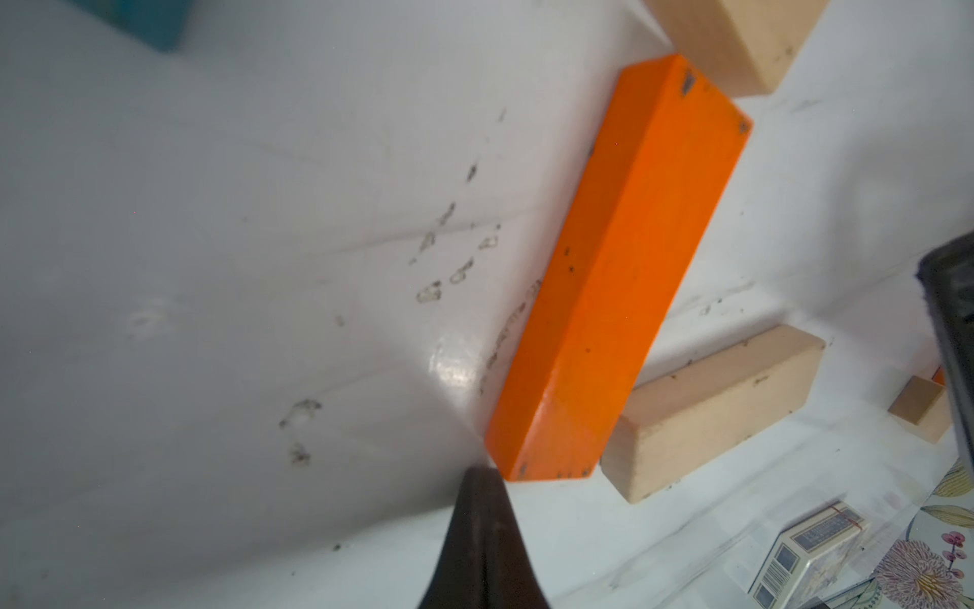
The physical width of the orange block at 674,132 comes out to 3.0 cm.
